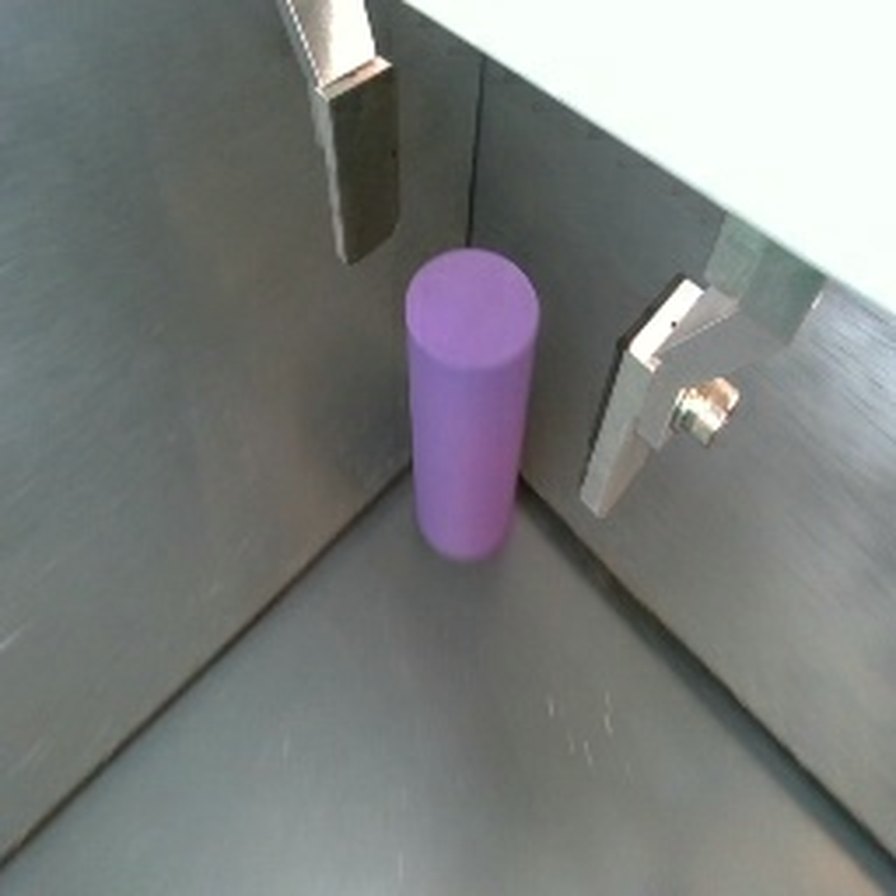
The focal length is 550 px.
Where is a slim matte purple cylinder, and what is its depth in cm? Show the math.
Position in the image: (470, 313)
Opposite edges: (411, 404), (526, 404)
Size in pixels = 526 - 411 = 115 px
Real size: about 4.5 cm
Distance = focal length * real size / size in pixels = 550 * 4.5 / 115 = 21.5 cm
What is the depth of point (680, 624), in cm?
23.7
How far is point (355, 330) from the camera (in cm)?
26.7
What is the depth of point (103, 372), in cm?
21.4
